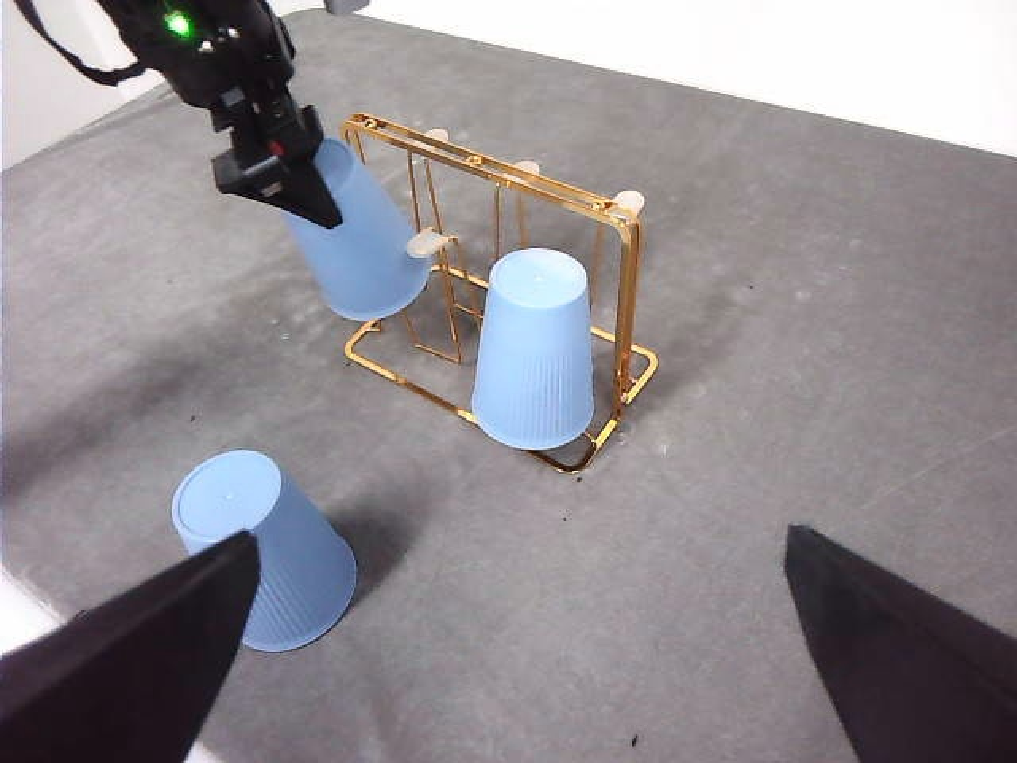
the blue cup at 534,361 longest dimension: 5 inches
range to the blue cup at 534,361: 16 inches
